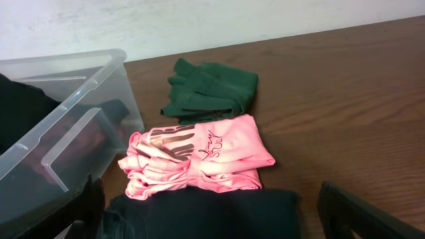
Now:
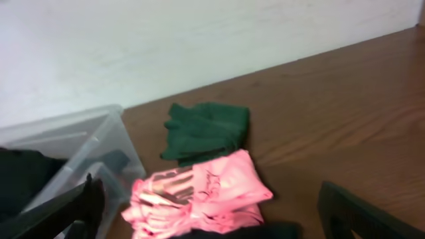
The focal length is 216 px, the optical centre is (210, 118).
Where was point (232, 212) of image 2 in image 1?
[231, 173]
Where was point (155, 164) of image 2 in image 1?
[154, 121]
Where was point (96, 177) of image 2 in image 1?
[94, 124]
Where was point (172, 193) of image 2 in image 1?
[170, 149]
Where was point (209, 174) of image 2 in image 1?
[211, 134]
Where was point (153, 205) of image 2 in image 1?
[150, 157]
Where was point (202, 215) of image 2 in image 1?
[201, 173]
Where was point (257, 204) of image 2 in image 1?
[257, 170]
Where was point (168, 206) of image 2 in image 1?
[166, 160]
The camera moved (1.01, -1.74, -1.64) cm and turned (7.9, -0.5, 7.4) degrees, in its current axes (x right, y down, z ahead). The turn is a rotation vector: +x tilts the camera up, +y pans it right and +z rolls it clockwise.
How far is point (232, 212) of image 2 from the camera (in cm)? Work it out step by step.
Same point in image 1: (231, 173)
Lens distortion: small
With the camera's turn undone = (231, 173) rotated by (-7.9, 0.5, -7.4) degrees = (243, 203)
Parallax in x = 243 − 232 = 11 px
Pixels from centre = 243 − 210 = 33 px
Depth = (focal length × move right − pixels from centre × move ahead) / parallax = (216 × 1.01 − 33 × (-1.64)) / 11 = (218.16 − (-54.12)) / 11 = 272.28 / 11 = 24.8 cm
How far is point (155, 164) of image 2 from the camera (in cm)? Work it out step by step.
Same point in image 1: (154, 121)
Lens distortion: small
With the camera's turn undone = (154, 121) rotated by (-7.9, 0.5, -7.4) degrees = (158, 158)
Parallax in y = 158 − 164 = -6 px, too small to triangulate
Estimated depth ≈ 40.2 cm
